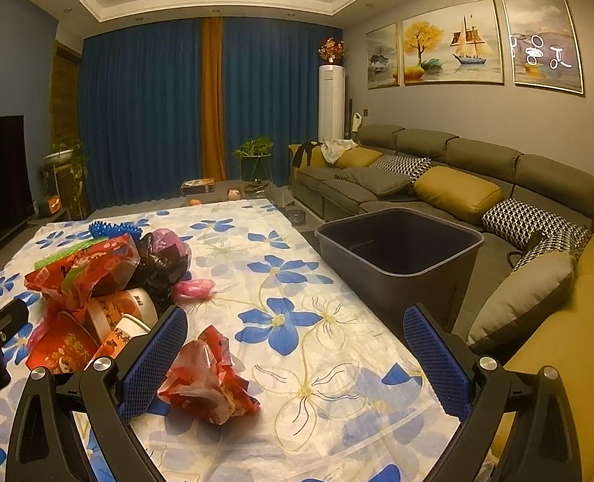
How far is the surface at [483, 131] from me, looking through this camera?
A. 1.53 metres
B. 2.50 metres
A
Checking: how far is the surface at [200, 24] from my camera right now?
A. 2.32 metres
B. 4.30 metres
C. 1.25 metres
D. 7.97 metres
A
Could you tell me how far apart the surface at [363, 432] and the surface at [437, 172] really are?
A. 1.87 metres
B. 2.75 metres
A
From the viewpoint of this shot, is the surface at [133, 123] under 6 metres away?
A. Yes
B. No
A
how far apart the surface at [403, 373] and the surface at [483, 131]
A. 4.34 metres
B. 1.01 metres
C. 2.10 metres
C
depth of the surface at [403, 373]
A. 0.96 metres
B. 0.11 metres
C. 0.23 metres
D. 0.47 metres
C
Distance of the surface at [389, 30] from the lens?
A. 2.10 metres
B. 0.97 metres
C. 4.56 metres
A
Can you measure the surface at [133, 123] to the surface at [389, 30]?
A. 3.19 metres
B. 1.24 metres
C. 1.99 metres
D. 5.13 metres
A
